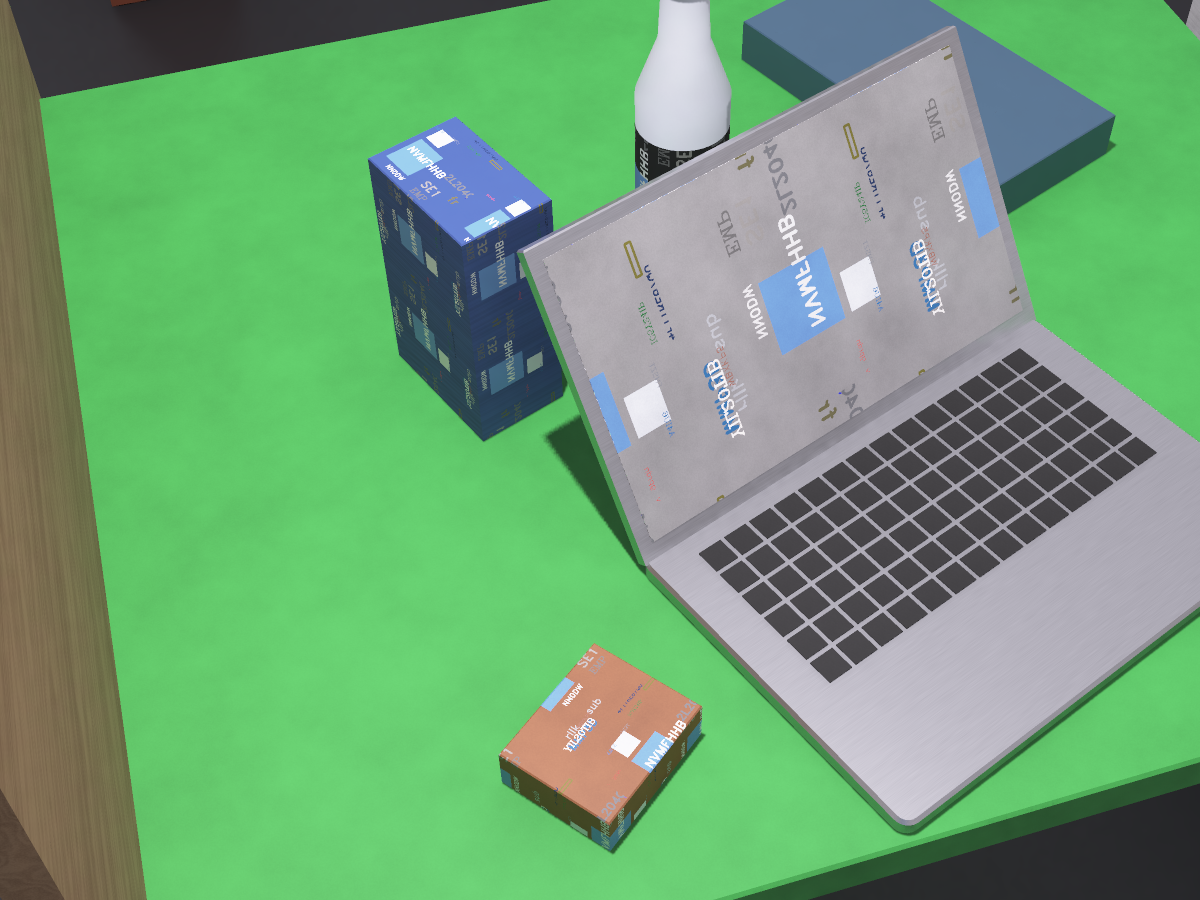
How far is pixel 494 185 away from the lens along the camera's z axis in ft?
3.12

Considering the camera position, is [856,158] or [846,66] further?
[846,66]

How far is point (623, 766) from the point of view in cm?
86.0

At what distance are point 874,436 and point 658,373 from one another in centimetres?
15.8

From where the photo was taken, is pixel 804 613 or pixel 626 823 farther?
pixel 804 613

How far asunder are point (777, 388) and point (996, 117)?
0.33m

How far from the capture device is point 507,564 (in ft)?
3.22

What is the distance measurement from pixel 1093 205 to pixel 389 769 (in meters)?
0.63

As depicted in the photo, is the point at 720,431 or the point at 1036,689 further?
the point at 720,431

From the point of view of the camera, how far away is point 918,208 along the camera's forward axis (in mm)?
1024

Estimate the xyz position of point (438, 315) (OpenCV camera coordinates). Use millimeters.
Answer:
(-96, -80, 1001)

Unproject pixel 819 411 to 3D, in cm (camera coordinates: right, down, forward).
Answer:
(13.1, -2.3, 101.0)

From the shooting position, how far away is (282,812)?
88.0 cm

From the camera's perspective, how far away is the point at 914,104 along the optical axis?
3.312 ft

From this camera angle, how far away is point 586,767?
2.823 ft

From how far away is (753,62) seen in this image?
1.28 meters

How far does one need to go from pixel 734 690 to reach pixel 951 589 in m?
0.14
